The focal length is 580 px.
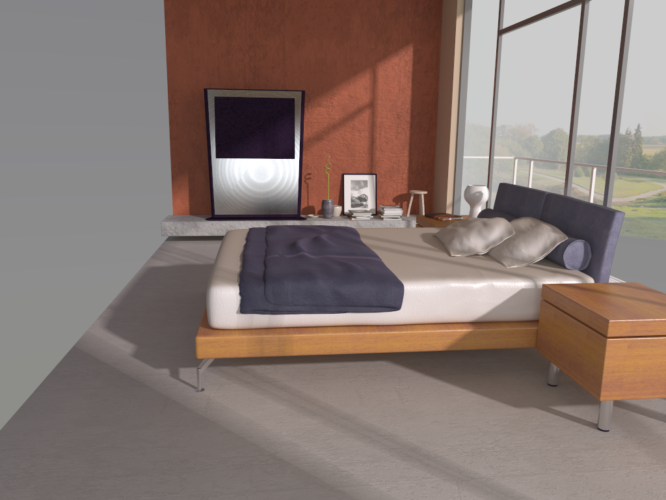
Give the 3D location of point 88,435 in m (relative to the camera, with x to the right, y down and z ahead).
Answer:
(-1.11, 0.84, 2.62)

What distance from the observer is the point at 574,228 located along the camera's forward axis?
3708 millimetres

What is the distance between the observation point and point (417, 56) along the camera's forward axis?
7.50 meters

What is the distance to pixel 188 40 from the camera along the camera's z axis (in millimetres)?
7129

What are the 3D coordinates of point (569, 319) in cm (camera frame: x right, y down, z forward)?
(119, 35, 289)

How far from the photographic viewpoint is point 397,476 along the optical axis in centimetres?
234

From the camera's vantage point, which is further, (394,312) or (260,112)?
(260,112)

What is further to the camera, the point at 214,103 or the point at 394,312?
the point at 214,103

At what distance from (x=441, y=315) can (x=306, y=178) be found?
4706 mm

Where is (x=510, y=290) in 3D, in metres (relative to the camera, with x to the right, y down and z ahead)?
(1.00, 0.23, 3.25)

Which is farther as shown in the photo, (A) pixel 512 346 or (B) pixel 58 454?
(A) pixel 512 346

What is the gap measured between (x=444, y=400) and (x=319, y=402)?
2.15ft

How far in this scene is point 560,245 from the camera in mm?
3531

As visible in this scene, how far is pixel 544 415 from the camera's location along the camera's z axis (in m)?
2.87

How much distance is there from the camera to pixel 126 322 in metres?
4.16

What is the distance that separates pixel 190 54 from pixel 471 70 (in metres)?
18.8

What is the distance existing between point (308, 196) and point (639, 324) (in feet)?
18.0

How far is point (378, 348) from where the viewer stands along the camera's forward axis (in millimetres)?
3162

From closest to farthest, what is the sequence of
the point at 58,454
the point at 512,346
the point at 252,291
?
1. the point at 58,454
2. the point at 252,291
3. the point at 512,346

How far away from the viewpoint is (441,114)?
7500 mm

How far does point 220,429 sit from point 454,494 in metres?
1.10

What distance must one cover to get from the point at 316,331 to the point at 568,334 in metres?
1.29

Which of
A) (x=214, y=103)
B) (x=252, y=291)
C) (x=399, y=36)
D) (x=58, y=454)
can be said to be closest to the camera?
(x=58, y=454)
